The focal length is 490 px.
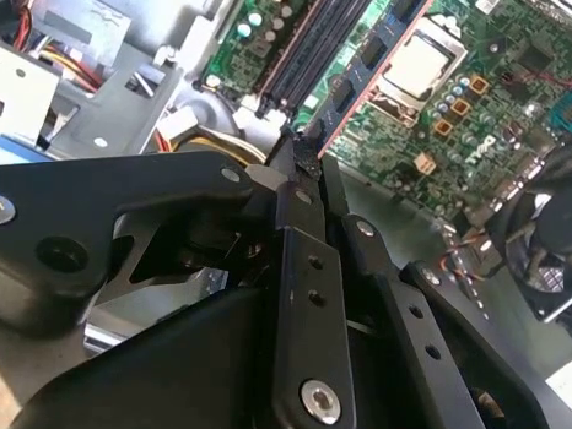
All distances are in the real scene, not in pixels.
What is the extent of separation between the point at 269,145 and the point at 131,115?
13.1 centimetres

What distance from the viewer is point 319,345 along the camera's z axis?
7.3 cm

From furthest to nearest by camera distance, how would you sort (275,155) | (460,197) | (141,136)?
(460,197) → (141,136) → (275,155)

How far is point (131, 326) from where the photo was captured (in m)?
0.267

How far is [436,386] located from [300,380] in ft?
0.075

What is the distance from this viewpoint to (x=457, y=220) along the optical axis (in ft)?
1.275

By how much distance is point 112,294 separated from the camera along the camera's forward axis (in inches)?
3.63

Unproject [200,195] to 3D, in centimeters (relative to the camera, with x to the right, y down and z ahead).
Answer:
(-1.8, -0.4, 10.0)

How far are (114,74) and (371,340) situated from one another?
249mm

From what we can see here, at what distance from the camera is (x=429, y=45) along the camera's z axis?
0.312 meters

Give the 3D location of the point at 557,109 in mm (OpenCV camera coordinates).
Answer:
(193, -75, 339)

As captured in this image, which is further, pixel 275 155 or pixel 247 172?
pixel 275 155

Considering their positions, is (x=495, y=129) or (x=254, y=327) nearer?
(x=254, y=327)

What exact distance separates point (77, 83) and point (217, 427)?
326 millimetres

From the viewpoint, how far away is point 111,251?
0.075 metres

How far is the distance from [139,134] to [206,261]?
0.502ft

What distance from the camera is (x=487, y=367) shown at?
9.6cm

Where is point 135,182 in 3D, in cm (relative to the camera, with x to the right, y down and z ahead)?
(-2.9, -0.6, 9.2)

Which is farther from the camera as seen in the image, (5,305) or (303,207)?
(303,207)

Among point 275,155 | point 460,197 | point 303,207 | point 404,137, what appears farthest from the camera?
point 460,197

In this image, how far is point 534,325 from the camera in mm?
294

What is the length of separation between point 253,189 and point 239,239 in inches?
0.57

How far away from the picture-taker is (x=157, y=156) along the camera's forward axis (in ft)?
0.339
